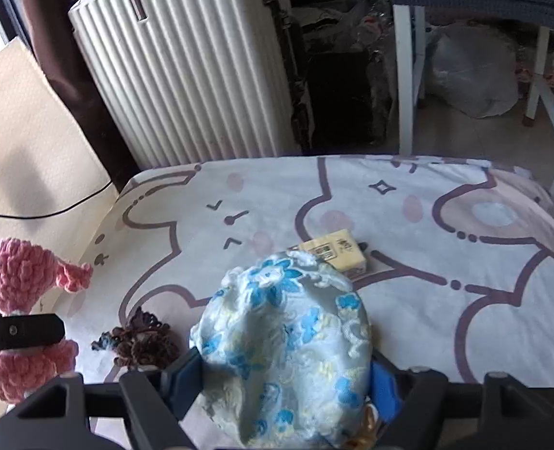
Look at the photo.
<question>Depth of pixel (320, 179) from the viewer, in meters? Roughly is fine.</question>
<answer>0.52 m</answer>
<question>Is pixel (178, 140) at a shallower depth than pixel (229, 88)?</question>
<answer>No</answer>
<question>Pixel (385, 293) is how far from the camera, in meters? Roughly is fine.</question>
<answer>0.37 m</answer>
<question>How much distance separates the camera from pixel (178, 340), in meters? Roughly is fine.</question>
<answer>0.38 m</answer>
